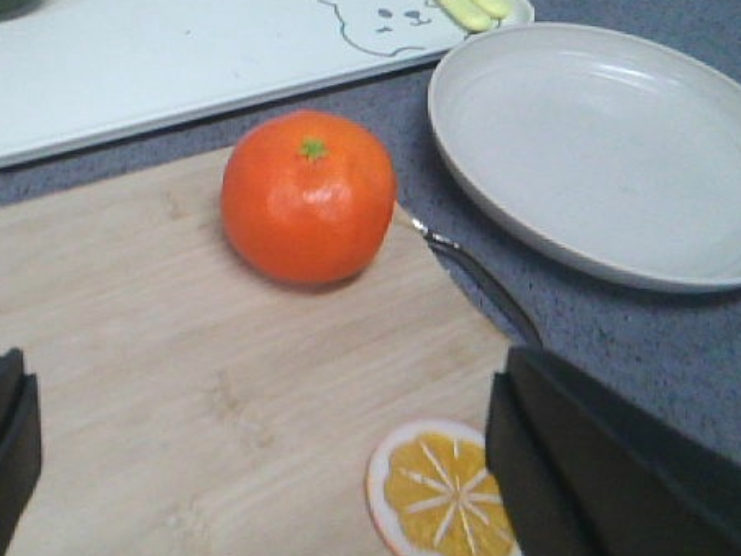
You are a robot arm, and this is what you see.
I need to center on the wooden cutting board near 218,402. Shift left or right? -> left
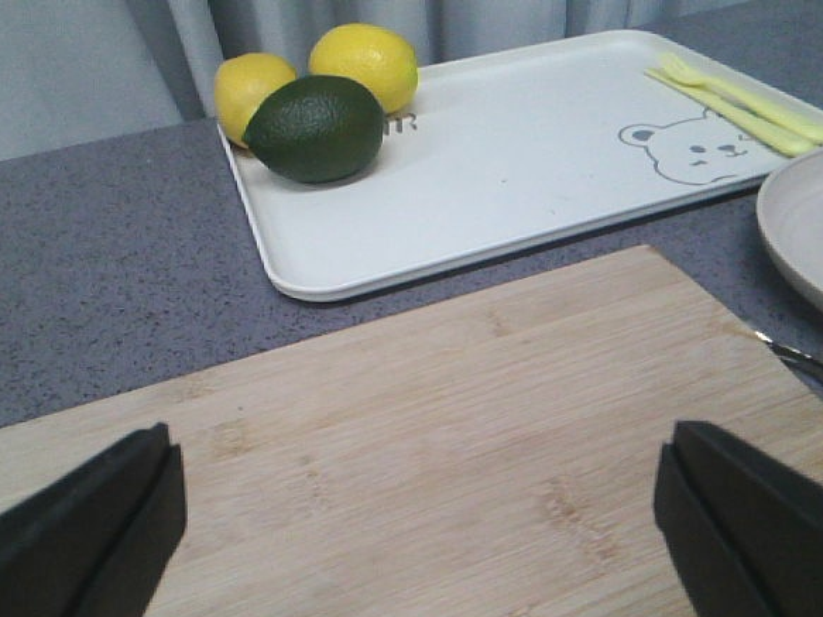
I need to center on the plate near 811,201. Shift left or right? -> right
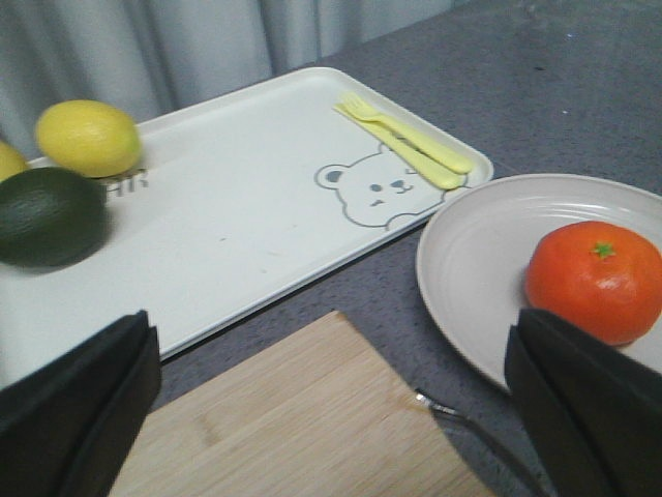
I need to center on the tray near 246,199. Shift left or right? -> left
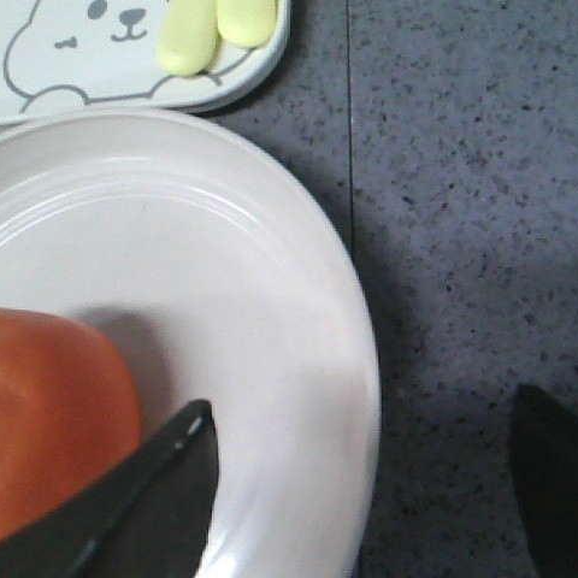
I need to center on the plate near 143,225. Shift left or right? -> left
